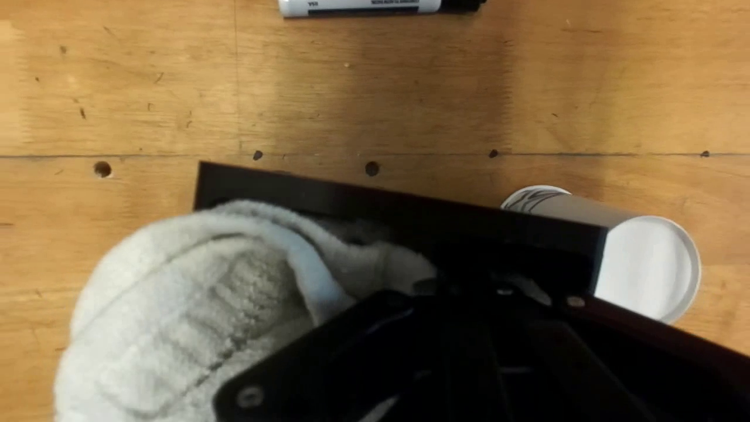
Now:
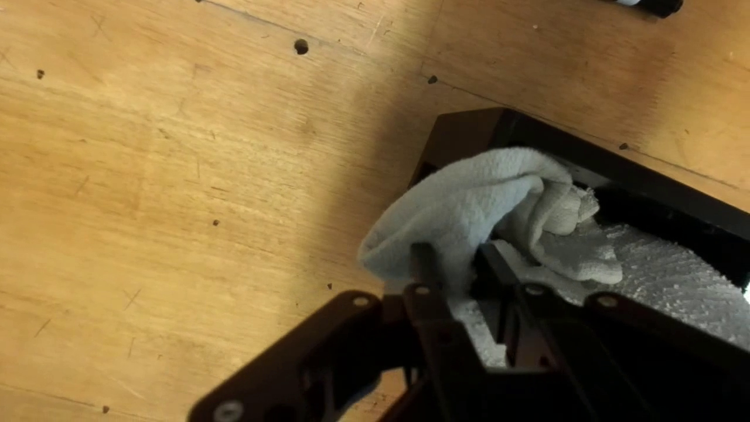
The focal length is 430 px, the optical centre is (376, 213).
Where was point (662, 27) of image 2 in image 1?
[483, 20]
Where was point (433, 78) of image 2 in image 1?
[258, 153]
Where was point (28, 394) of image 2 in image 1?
out of view
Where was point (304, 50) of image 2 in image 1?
[108, 171]
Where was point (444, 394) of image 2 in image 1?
on the gripper
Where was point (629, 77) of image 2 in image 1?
[468, 81]
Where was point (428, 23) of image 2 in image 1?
[230, 99]
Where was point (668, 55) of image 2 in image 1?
[500, 45]
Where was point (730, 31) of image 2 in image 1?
[556, 0]
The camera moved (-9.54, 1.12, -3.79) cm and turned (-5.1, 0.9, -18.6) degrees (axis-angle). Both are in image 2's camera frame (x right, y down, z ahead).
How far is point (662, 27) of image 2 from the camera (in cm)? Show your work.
Same point in image 1: (483, 20)
Lens distortion: small
With the camera's turn undone = (483, 20) rotated by (5.1, -0.9, 18.6) degrees = (544, 19)
Disparity in x = 544 - 662 = -118 px
Pixels from centre = 544 - 376 = 168 px
Depth = (focal length × move right - pixels from centre × move ahead) / disparity = (430 × (-9.54) - 168 × (-3.79)) / (-118) = (-4102.2 - (-636.72)) / (-118) = -3465.48 / (-118) = 29.4 cm
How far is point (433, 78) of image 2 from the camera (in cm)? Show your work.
Same point in image 1: (258, 153)
Lens distortion: small
With the camera's turn undone = (258, 153) rotated by (5.1, -0.9, 18.6) degrees = (281, 77)
Disparity in x = 281 - 433 = -152 px
Pixels from centre = 281 - 376 = -95 px
Depth = (focal length × move right - pixels from centre × move ahead) / disparity = (430 × (-9.54) - (-95) × (-3.79)) / (-152) = (-4102.2 - 360.05) / (-152) = -4462.25 / (-152) = 29.4 cm
